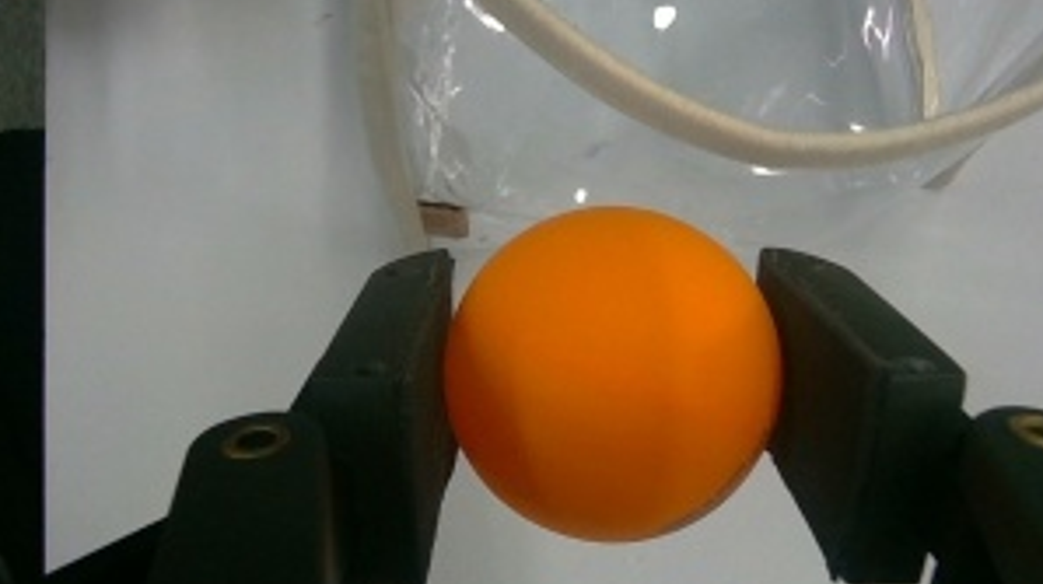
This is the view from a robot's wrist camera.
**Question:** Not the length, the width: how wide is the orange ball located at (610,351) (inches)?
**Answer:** Close to 1.6 in.

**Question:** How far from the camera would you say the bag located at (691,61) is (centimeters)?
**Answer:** About 34.2 cm.

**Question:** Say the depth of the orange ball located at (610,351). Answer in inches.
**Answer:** 3.5 in from the camera.

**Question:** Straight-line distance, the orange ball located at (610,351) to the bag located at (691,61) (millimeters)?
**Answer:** About 287 mm, straight-line.

